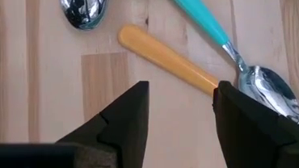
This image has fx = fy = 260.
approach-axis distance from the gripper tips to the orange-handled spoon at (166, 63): 100 millimetres
